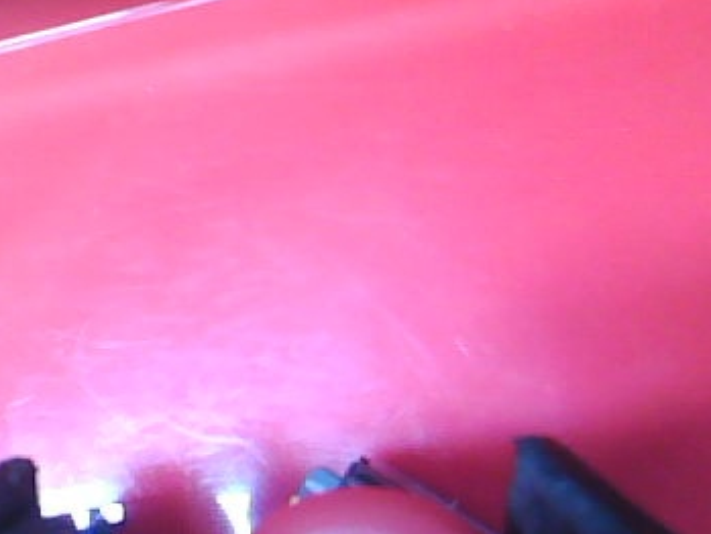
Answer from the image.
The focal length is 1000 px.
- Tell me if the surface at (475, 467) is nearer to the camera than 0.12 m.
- No
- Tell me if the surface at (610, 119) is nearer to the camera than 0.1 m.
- No
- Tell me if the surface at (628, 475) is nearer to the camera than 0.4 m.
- Yes
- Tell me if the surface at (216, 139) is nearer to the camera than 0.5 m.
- Yes
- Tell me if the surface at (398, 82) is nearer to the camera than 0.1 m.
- No
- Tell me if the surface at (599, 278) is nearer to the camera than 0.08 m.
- No
